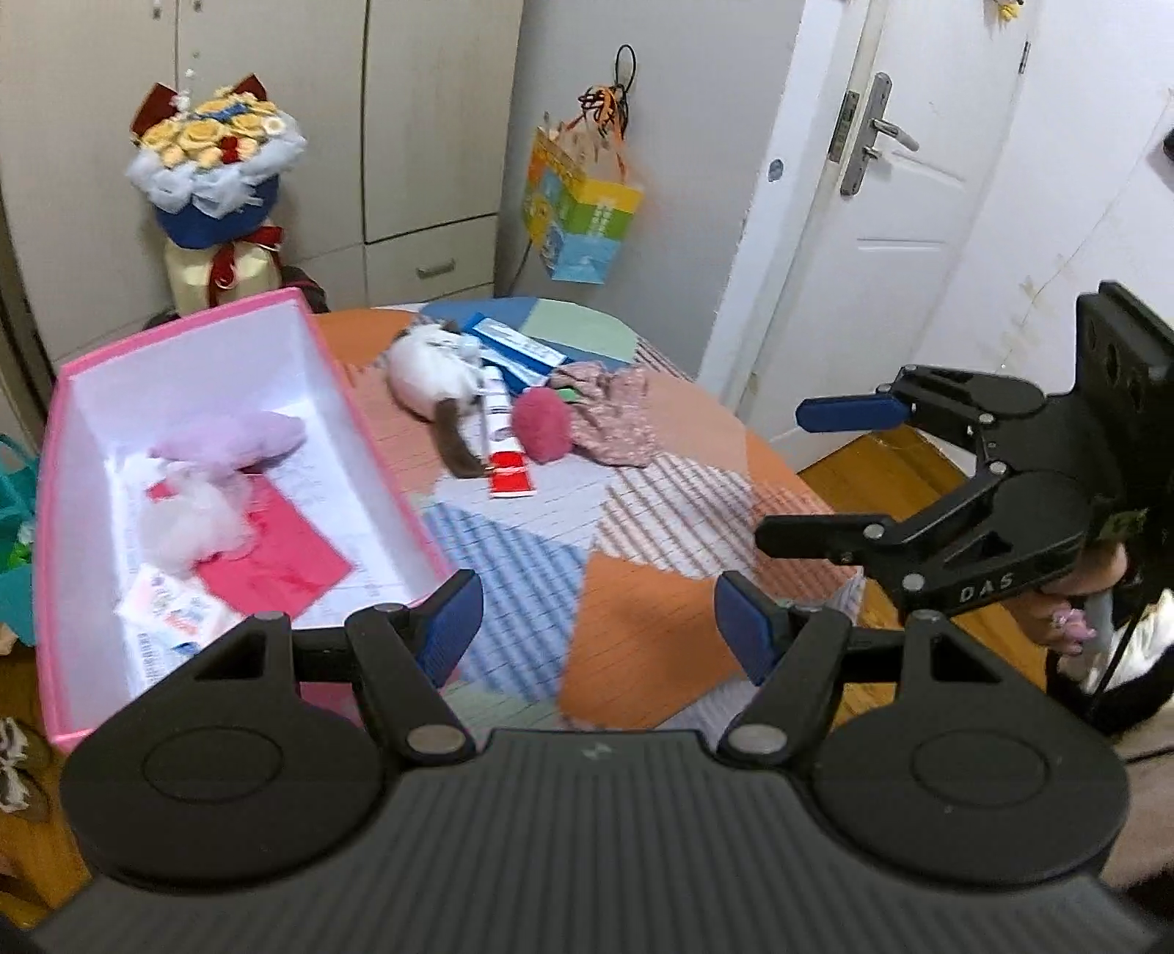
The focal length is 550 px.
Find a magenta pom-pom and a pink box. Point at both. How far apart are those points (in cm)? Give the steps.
Magenta pom-pom: pixel (541, 424), depth ≈ 40.1 cm
Pink box: pixel (382, 470), depth ≈ 26.0 cm
Gap across the image ≈ 7.4 cm
Depth gap = 40.1 − 26.0 = 14.1 cm
Distance = √(gap across the image² + depth gap²) = √(7.4² + 14.1²) = 15.9 cm
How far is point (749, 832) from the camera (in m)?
0.04
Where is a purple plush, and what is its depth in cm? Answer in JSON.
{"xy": [235, 441], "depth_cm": 30.8}
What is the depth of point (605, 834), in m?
0.04
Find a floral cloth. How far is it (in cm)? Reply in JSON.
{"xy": [613, 419], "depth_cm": 43.1}
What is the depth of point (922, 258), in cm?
108.6
